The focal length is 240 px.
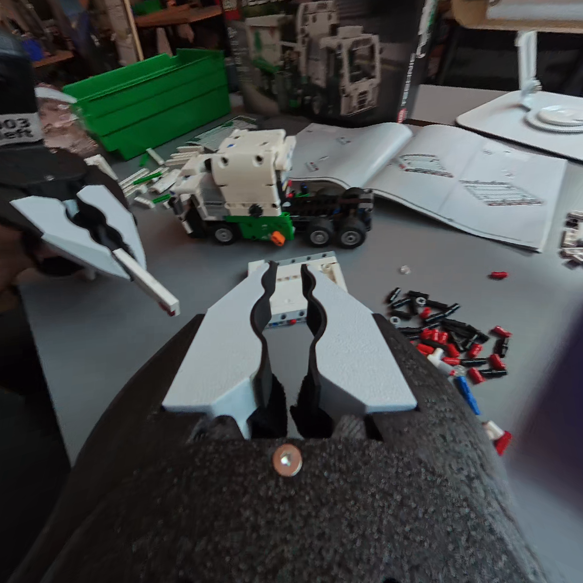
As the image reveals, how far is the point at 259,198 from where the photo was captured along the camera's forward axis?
22.9 centimetres

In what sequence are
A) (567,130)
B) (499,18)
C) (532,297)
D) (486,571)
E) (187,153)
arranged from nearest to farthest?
(486,571), (532,297), (499,18), (567,130), (187,153)

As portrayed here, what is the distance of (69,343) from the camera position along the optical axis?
23.9 centimetres

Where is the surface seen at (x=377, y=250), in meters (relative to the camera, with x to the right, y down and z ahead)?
(0.089, -0.042, 0.254)

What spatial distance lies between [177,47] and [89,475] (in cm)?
479.8

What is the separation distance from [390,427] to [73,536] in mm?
64

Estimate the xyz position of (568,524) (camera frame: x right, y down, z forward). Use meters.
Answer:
(0.140, 0.118, 0.124)

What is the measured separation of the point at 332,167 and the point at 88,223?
282 mm

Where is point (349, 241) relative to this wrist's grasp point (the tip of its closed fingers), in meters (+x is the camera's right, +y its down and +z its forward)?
(0.060, -0.036, 0.098)

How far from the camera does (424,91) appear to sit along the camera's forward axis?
480 mm

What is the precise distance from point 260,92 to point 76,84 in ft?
1.278

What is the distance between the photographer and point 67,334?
0.805 ft

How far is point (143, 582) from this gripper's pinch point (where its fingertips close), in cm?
13.2

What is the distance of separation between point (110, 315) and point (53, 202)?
0.366 ft

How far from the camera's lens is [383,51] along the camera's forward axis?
335 millimetres

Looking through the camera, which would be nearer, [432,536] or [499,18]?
[432,536]

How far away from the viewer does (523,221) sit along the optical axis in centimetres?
24.5

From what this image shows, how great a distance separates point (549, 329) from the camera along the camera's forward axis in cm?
18.2

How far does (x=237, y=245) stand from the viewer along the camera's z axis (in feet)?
0.951

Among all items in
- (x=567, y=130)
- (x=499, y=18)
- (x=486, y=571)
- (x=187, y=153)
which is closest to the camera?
(x=486, y=571)

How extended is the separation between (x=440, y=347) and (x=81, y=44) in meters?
1.642

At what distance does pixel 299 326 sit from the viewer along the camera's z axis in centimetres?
21.4

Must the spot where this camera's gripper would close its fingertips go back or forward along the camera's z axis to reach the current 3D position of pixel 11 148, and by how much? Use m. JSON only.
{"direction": "forward", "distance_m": 0.056}

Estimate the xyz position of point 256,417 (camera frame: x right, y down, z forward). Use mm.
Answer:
(-24, 86, 168)

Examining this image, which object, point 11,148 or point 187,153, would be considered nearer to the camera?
point 11,148

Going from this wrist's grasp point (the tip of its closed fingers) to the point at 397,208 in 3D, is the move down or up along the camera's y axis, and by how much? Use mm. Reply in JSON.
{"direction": "up", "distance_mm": 82}
